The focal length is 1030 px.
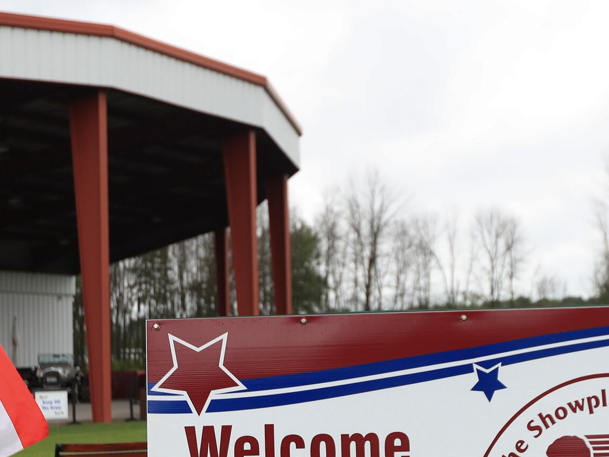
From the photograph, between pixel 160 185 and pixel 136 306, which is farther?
pixel 136 306

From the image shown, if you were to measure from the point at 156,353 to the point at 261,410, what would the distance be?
0.99ft

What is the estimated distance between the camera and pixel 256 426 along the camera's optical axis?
2.58m

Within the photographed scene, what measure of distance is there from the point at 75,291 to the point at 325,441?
152ft

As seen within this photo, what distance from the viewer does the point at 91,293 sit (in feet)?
65.8

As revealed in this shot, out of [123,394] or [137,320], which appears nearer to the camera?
[123,394]

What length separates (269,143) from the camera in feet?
84.7

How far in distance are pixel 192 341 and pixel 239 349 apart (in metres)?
0.12

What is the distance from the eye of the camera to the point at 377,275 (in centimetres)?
5951

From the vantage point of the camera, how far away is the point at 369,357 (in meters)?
2.64

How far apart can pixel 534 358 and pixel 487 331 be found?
138mm

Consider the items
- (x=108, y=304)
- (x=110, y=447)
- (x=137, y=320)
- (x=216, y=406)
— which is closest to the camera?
(x=216, y=406)

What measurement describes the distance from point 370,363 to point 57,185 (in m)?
29.8

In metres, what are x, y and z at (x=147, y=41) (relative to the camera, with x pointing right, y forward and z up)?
(-3.11, 20.69, 3.69)

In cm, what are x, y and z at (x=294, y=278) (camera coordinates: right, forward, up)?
(-48, 5194, -256)

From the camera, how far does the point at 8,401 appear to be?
5022 millimetres

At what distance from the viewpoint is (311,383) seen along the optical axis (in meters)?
2.61

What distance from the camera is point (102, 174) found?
20.3 meters

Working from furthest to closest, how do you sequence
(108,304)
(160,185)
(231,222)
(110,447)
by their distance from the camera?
(160,185) > (231,222) > (108,304) > (110,447)

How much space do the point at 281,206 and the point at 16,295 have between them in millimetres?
16187

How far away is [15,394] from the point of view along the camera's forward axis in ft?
16.6

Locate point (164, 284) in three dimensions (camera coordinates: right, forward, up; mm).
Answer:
(-7710, 56611, -3086)

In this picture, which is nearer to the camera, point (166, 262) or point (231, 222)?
point (231, 222)
